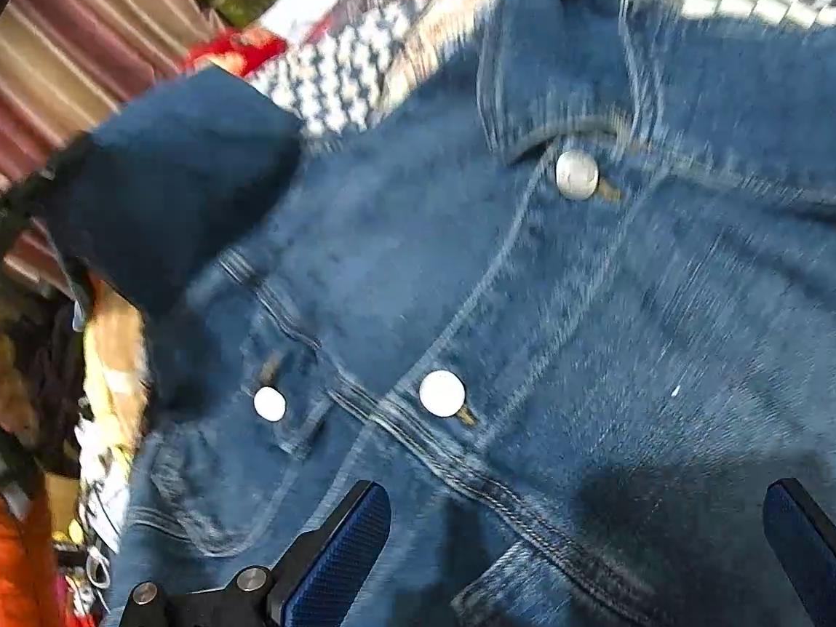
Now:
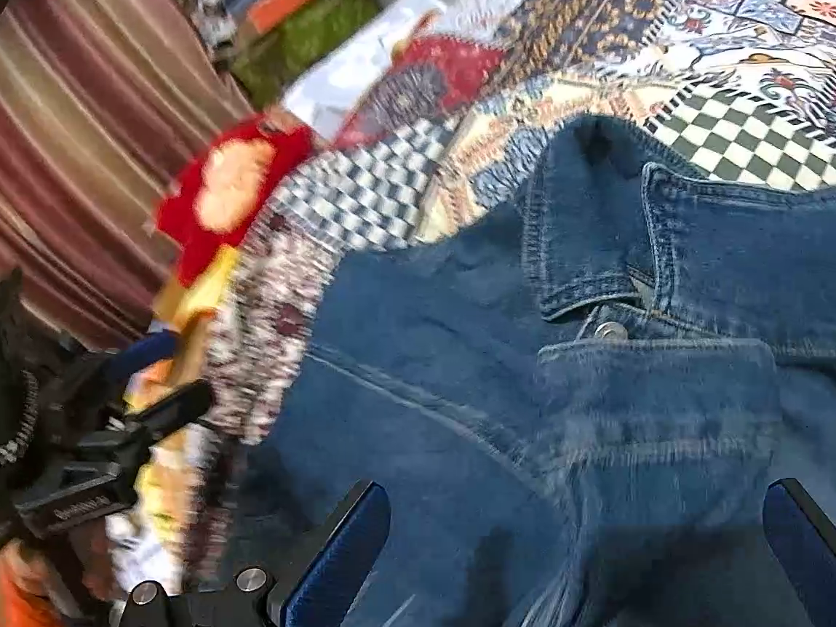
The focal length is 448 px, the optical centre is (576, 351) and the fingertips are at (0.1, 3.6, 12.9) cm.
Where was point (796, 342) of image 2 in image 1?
[812, 184]
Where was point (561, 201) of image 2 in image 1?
[523, 30]
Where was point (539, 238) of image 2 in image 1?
[495, 69]
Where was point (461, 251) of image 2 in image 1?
[413, 107]
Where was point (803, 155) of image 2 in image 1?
[811, 17]
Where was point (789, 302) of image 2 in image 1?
[803, 138]
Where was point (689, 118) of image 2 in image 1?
out of view
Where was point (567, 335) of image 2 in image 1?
[524, 176]
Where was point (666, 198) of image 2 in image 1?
[649, 27]
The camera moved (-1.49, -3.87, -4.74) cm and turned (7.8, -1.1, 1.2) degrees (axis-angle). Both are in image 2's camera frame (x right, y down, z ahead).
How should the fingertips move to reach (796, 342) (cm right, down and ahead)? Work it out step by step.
Match in image 1: (812, 184)
Lens distortion: too large to triangulate
Depth by eye ≈ 19.1 cm
Right of the camera ≈ 10.3 cm
Down from the camera ≈ -0.4 cm
From the fingertips = (right, down, depth) − fingertips = (10.3, -0.4, 19.1) − (0.1, 3.6, 12.9) = (10.2, -4.0, 6.2) cm
Would closing now pinch that exact spot? no
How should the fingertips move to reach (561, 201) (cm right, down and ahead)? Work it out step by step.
Match in image 1: (523, 30)
Lens distortion: too large to triangulate
Depth by eye ≈ 22.0 cm
Right of the camera ≈ -0.8 cm
Down from the camera ≈ -7.6 cm
From the fingertips = (right, down, depth) − fingertips = (-0.8, -7.6, 22.0) − (0.1, 3.6, 12.9) = (-0.9, -11.2, 9.1) cm
Would closing now pinch that exact spot? no
